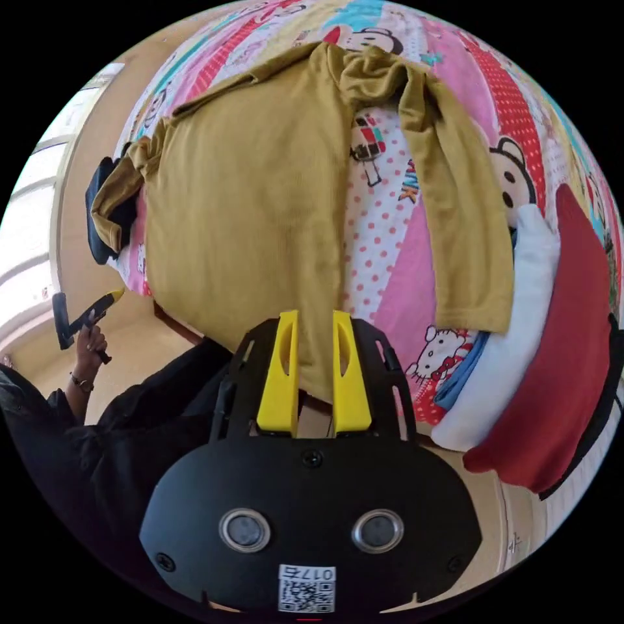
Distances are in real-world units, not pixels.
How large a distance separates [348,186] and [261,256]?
13.3 centimetres

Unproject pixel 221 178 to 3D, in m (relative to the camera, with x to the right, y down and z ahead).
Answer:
(-0.129, -0.202, 0.196)

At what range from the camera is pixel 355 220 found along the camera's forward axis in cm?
17.8

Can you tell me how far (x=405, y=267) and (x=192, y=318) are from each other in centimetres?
35.4

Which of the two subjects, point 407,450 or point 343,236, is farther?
point 343,236

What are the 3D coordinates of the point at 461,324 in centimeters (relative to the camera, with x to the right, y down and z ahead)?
(16.2, 0.6, 15.7)

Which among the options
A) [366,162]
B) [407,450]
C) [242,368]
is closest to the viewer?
[407,450]

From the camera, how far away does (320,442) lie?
0.05 metres

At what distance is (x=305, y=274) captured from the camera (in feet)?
0.68

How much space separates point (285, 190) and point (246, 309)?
16.5cm

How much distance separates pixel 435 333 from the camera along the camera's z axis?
0.18 metres

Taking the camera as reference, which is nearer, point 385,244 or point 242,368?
point 242,368

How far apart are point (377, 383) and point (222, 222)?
0.879ft

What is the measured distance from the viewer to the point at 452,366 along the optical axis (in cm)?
18.1

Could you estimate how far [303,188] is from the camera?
0.577ft

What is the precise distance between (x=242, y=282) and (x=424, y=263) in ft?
0.74

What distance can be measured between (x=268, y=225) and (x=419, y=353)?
236 millimetres

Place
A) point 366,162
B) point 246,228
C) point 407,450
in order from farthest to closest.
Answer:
1. point 246,228
2. point 366,162
3. point 407,450

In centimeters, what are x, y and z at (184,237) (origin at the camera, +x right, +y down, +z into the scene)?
(-21.6, -13.7, 24.4)

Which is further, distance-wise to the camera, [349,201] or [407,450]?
[349,201]

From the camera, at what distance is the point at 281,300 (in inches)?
8.97

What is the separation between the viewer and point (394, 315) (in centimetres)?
18.9

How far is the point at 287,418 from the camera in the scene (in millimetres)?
61
